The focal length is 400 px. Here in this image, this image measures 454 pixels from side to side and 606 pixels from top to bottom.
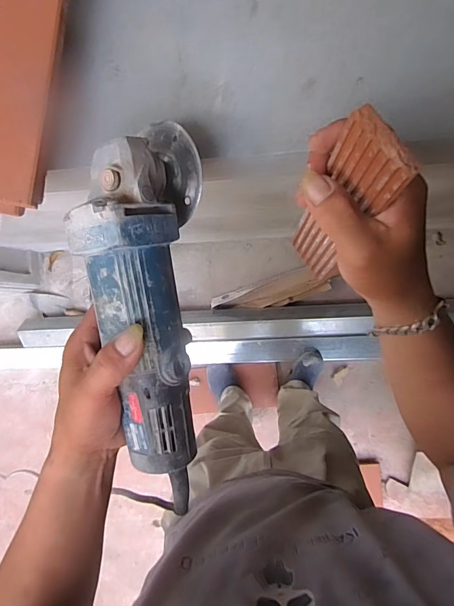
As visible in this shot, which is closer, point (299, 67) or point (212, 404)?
point (299, 67)

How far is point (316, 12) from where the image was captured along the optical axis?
1.162 ft

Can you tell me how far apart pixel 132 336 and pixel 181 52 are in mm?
273

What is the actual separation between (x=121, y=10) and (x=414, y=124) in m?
0.287

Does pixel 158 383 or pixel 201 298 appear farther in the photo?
pixel 201 298

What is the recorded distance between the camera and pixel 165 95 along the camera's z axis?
1.209ft

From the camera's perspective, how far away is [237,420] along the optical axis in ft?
3.455

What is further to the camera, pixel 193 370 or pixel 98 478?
pixel 193 370

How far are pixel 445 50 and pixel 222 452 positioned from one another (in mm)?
654

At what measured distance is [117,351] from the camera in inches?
10.49

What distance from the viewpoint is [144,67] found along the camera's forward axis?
1.210ft

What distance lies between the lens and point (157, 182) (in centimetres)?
30.0

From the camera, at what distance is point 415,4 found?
346 millimetres

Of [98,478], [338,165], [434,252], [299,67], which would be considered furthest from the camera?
[434,252]

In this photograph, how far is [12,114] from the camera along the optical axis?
312mm

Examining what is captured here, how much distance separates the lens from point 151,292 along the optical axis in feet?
0.921

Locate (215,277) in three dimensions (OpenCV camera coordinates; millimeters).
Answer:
(-40, -87, 1373)

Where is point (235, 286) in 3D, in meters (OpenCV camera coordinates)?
(0.031, -0.056, 1.386)

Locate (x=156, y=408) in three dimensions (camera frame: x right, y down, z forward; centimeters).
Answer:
(-5.2, 7.8, 29.3)

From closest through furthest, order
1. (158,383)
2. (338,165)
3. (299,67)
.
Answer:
(338,165) < (158,383) < (299,67)

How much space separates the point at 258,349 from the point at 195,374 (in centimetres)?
23.6

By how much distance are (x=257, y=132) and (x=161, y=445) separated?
28.4cm

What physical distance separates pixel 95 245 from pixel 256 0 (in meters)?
0.275
